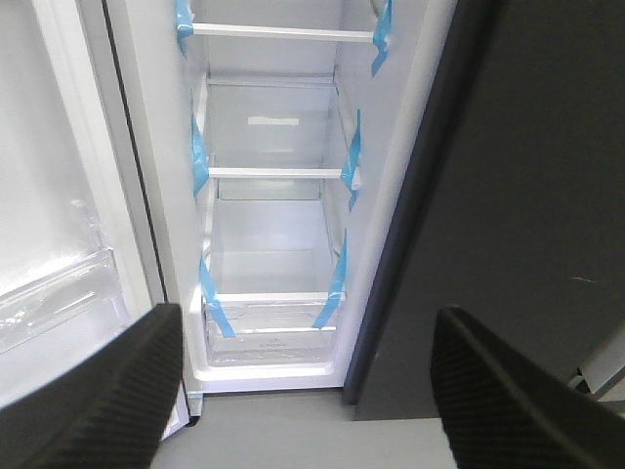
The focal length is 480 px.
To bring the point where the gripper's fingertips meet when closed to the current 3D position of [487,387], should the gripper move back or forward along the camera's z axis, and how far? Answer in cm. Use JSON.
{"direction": "back", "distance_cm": 3.0}

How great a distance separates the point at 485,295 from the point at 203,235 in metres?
0.57

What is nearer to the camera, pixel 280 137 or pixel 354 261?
pixel 354 261

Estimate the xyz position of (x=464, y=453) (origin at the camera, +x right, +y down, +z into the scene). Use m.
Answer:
(0.032, 0.049, 0.101)

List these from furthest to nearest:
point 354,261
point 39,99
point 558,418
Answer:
point 354,261
point 39,99
point 558,418

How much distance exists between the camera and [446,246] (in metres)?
0.72

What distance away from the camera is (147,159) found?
615mm

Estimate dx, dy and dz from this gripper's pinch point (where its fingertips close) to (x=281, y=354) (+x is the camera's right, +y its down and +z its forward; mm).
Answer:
(-67, 288, 1020)

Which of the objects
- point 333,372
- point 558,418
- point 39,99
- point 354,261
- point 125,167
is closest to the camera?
point 558,418

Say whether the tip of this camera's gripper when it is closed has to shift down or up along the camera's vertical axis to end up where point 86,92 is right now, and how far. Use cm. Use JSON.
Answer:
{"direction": "up", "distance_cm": 14.9}

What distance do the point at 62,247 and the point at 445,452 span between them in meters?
0.98

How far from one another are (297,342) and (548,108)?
752 mm

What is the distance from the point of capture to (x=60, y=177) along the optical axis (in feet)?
1.68

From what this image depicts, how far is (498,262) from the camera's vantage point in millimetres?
752

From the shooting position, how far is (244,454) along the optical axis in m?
1.10

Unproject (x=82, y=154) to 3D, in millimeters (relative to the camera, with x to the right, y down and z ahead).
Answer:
(-226, -65, 481)

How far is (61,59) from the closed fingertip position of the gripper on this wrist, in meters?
0.40

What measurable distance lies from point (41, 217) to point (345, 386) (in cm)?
82.9

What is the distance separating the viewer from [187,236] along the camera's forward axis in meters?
0.86

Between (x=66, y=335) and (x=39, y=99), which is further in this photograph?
(x=66, y=335)

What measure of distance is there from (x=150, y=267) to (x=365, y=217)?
359mm

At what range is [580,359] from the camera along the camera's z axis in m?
1.00

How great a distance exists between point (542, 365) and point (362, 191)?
0.55m

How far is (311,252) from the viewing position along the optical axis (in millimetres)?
1334

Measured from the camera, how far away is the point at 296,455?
110.7 cm

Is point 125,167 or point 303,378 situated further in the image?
point 303,378

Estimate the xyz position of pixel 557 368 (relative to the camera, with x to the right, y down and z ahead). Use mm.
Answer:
(524, 316, 1027)
